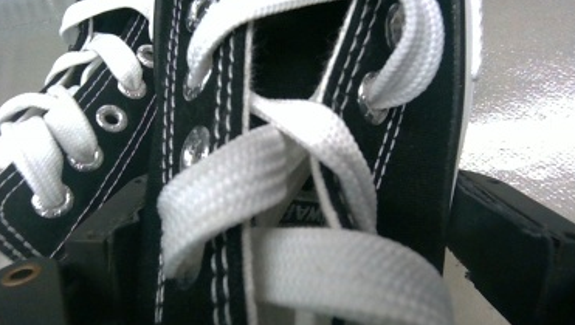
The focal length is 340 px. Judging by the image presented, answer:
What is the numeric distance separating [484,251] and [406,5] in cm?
5.7

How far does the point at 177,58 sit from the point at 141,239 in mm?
37

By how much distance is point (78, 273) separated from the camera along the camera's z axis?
0.205 ft

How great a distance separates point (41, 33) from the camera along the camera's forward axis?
0.220 meters

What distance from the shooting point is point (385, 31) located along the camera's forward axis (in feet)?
0.208

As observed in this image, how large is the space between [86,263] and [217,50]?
47 mm

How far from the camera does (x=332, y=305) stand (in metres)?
0.051

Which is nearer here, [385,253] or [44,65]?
[385,253]

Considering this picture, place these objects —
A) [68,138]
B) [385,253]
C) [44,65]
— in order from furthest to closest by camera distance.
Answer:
[44,65] → [68,138] → [385,253]

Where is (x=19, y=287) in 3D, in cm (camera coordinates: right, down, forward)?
(-4.5, 2.1, 5.5)

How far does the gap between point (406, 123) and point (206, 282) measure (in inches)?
1.94

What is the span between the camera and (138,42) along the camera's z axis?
11.9 cm

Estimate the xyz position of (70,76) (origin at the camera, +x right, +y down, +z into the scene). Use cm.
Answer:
(-7.8, -3.1, 12.0)

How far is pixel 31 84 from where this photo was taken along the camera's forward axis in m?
0.216

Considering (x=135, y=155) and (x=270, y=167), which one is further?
(x=135, y=155)

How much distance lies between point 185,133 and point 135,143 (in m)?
0.057

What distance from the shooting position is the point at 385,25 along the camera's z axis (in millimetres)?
63

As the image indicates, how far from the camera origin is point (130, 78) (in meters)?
0.112

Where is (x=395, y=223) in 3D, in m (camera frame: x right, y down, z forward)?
(0.024, 0.013, 0.073)

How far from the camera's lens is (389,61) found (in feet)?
0.207

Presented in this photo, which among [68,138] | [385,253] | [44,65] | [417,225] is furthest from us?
[44,65]

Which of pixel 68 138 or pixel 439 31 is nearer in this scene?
pixel 439 31

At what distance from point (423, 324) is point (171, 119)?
0.056 m
